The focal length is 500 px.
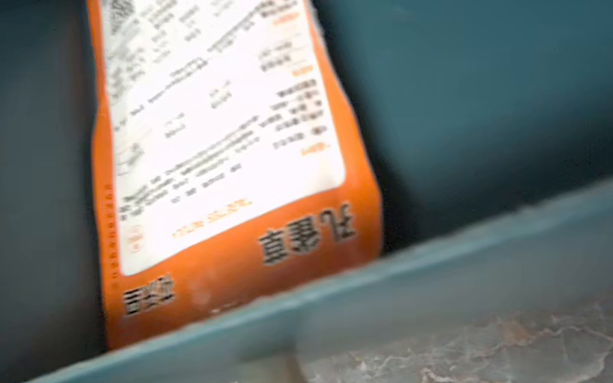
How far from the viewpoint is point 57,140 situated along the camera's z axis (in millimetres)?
183

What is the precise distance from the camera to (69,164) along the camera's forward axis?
0.184 m

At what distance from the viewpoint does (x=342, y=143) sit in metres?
0.138

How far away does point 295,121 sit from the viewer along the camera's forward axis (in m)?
0.145

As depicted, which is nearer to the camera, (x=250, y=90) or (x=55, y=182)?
(x=250, y=90)

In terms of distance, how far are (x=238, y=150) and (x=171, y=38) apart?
5.4 centimetres

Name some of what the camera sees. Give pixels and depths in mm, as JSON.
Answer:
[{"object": "orange seed bag", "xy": [229, 95], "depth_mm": 159}]

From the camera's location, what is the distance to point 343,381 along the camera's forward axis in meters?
0.289

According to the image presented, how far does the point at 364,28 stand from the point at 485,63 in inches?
1.35

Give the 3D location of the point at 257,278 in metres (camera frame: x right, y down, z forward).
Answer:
(-0.015, 0.023, 0.142)

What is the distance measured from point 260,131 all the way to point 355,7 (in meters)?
0.041

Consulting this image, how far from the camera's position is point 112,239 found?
177 mm

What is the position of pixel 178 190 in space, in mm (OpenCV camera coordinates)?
(-43, 0, 163)

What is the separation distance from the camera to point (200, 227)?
0.155 metres

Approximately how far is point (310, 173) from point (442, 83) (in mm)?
38

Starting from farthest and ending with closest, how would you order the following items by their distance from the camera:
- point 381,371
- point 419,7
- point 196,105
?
point 381,371, point 196,105, point 419,7

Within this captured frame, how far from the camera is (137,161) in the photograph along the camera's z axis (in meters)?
0.177

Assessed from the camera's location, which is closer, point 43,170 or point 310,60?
point 310,60
